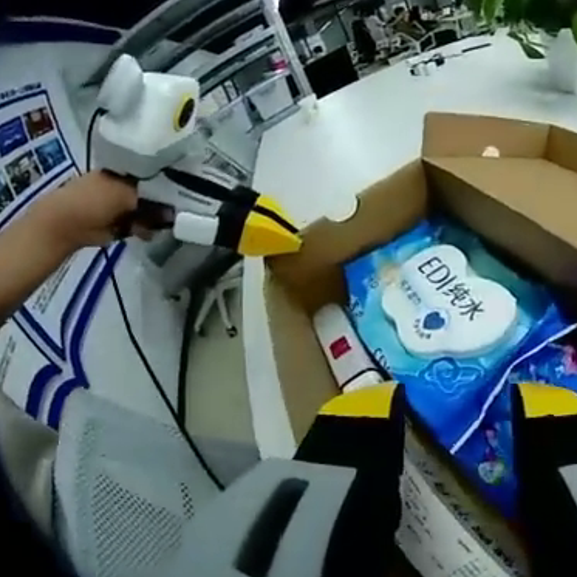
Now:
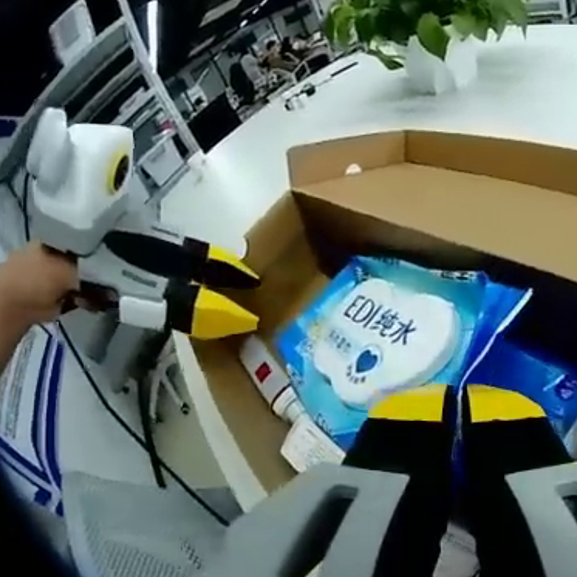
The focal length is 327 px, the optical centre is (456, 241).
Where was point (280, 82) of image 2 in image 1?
[403, 48]
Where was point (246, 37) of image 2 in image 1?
out of view
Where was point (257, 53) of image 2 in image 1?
[383, 16]
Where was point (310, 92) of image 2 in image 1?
[439, 62]
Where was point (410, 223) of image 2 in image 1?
[568, 238]
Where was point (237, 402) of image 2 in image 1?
[299, 381]
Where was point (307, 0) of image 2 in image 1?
out of view
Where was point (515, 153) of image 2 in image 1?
out of view
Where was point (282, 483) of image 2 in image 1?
hidden
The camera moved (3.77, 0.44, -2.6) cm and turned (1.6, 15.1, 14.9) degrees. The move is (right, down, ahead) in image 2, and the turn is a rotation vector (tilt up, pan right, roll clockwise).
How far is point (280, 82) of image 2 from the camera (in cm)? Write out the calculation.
In image 1: (403, 48)
Lens distortion: too large to triangulate
Depth ~ 446.1 cm
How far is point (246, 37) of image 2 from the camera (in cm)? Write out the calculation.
In image 1: out of view, so can't triangulate
Depth ~ 419.3 cm
